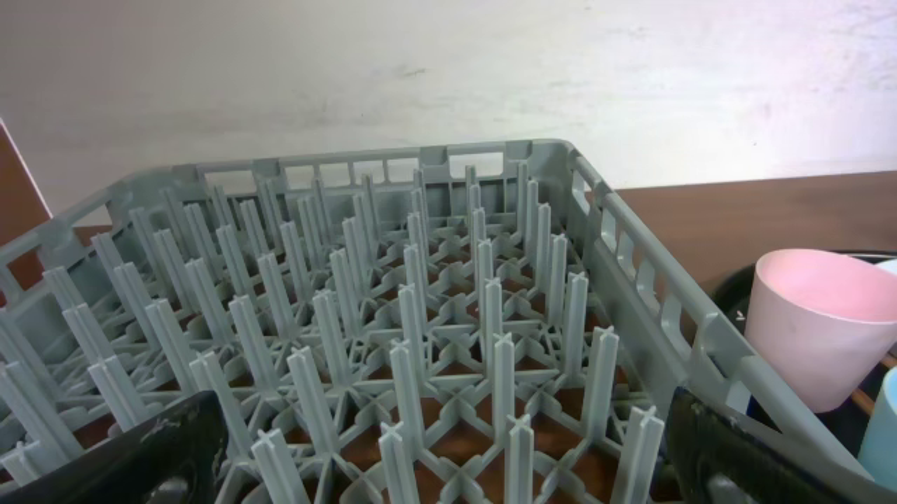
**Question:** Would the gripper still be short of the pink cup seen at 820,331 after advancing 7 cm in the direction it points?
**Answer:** yes

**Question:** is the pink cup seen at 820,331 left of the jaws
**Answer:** no

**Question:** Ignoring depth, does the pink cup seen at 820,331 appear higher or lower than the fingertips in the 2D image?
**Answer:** higher

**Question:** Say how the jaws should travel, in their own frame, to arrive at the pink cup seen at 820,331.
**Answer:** right by 20.3 cm, down by 7.4 cm and forward by 13.2 cm

